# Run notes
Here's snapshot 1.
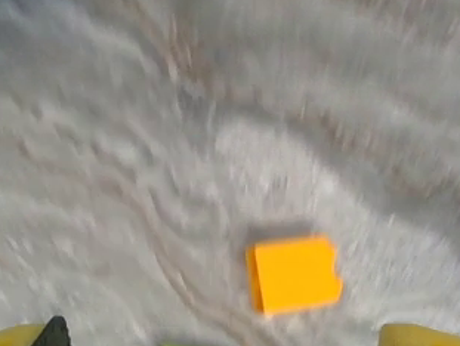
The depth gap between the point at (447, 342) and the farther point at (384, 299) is 22.1 cm.
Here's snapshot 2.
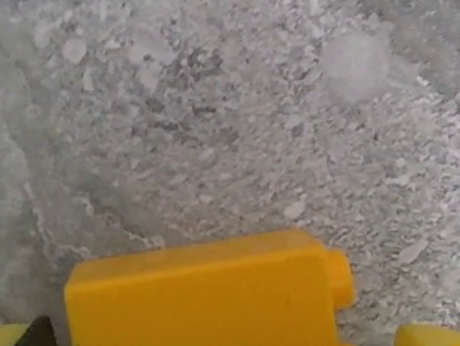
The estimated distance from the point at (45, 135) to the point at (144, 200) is 2.0 cm.
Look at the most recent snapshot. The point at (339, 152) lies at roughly 10.1 cm from the camera.
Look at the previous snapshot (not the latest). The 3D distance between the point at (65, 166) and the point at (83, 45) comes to 6.3 cm.
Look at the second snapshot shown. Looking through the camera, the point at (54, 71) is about 9.3 cm away.
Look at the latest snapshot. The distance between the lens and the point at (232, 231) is 10.0 cm.
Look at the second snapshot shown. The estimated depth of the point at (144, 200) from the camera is 9.7 cm.
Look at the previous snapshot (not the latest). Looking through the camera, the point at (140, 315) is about 26.8 cm away.
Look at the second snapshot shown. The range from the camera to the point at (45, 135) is 9.4 cm.
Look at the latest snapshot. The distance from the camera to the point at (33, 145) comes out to 9.4 cm.
